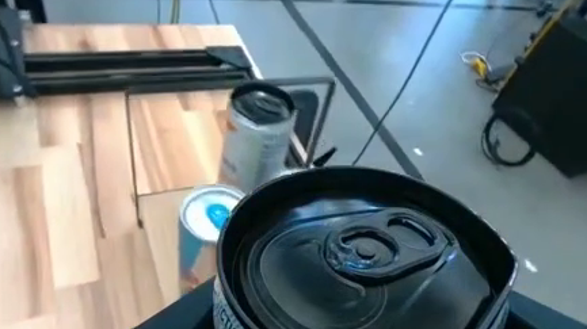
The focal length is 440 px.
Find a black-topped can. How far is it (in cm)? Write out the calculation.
Location: (365, 268)
Edge pixels: (214, 311), (506, 311)
Apparent size = 506 - 214 = 292 px
Physical size ≈ 5.4 cm
Distance from the camera = focal length * physical size / apparent size = 440 * 5.4 / 292 = 8.1 cm
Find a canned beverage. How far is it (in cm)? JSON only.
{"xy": [209, 203], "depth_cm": 32.1}
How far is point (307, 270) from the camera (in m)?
0.084
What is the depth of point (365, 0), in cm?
312.9
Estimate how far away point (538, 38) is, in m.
2.148
